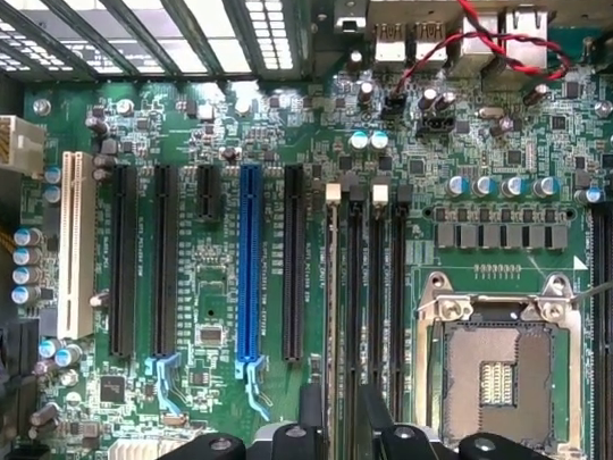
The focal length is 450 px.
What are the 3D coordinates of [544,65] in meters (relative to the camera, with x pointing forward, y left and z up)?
(0.182, -0.098, 0.068)

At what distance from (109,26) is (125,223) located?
8.6cm

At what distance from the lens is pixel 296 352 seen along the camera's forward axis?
202 mm

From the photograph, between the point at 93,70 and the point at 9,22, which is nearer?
the point at 9,22

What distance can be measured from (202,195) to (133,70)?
0.225 feet

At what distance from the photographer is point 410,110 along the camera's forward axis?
21.4 centimetres

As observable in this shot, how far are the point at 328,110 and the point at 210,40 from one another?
6.4cm

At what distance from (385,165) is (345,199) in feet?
0.08

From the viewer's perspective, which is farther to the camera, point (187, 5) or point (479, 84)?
point (479, 84)

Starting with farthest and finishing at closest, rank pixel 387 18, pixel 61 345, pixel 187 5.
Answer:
pixel 61 345
pixel 387 18
pixel 187 5

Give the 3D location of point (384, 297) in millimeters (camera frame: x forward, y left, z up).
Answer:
(210, -37, -31)

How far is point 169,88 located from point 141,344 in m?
0.13

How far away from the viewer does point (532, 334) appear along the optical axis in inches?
8.09

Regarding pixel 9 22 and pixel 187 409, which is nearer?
pixel 9 22

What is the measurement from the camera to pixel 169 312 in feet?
0.69

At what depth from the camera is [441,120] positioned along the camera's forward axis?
0.673ft

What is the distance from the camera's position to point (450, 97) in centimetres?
20.1

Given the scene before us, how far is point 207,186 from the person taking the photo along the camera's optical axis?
8.22 inches

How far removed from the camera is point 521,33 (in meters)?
0.18

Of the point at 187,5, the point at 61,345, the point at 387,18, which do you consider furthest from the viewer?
the point at 61,345

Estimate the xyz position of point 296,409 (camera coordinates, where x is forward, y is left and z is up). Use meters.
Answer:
(0.210, 0.005, -0.085)

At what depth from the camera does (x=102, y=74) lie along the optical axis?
0.21 m

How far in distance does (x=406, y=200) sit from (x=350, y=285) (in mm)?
48
